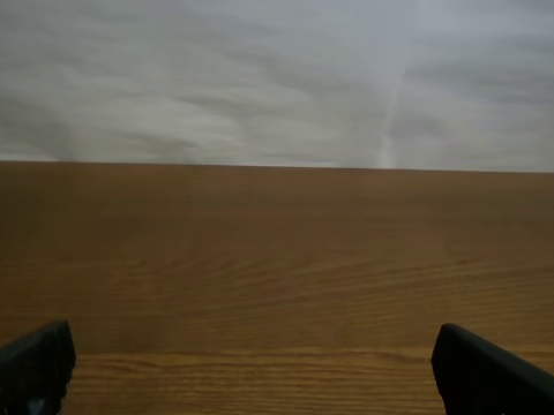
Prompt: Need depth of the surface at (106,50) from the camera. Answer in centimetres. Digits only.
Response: 53.7

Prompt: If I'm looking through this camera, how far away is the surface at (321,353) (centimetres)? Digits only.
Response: 31.4

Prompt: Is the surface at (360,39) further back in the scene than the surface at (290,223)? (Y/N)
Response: Y

